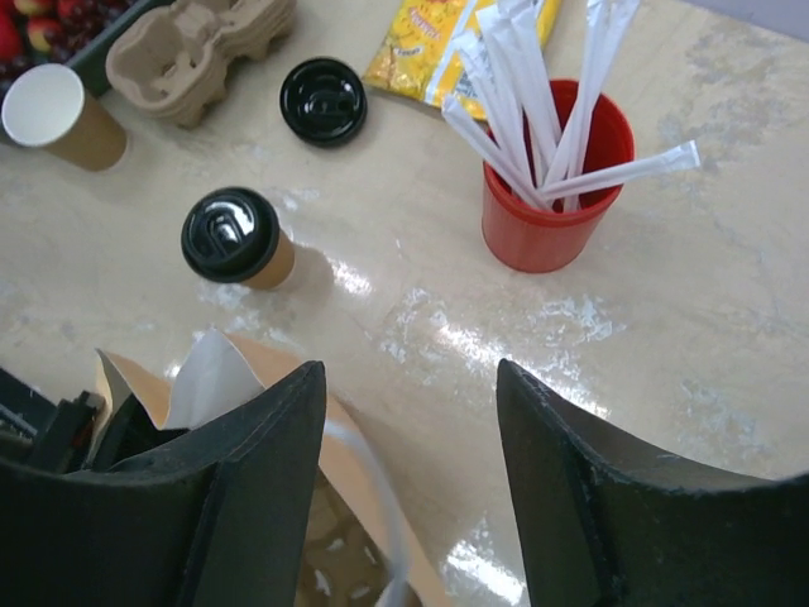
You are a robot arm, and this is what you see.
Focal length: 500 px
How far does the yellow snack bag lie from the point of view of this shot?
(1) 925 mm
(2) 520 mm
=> (2)
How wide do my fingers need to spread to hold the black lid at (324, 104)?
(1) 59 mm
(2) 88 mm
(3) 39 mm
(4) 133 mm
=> (2)
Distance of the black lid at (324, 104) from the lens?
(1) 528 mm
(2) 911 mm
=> (1)
